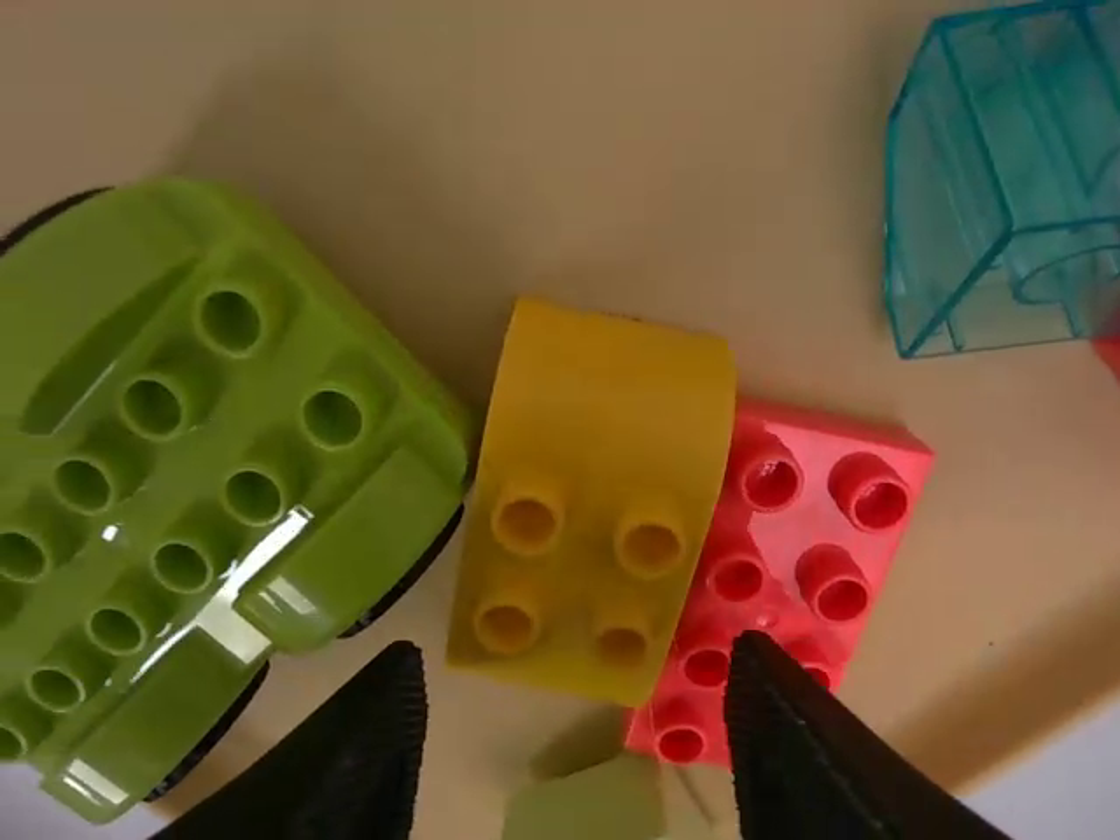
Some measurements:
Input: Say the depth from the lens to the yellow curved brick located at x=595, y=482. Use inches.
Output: 3.7 in.
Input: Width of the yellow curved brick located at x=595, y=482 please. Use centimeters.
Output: 3.2 cm.
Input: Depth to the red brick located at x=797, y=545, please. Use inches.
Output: 4.1 in.
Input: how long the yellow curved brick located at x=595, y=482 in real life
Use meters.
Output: 0.056 m.
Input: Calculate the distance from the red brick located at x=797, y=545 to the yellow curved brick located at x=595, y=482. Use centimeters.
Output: 3.5 cm.
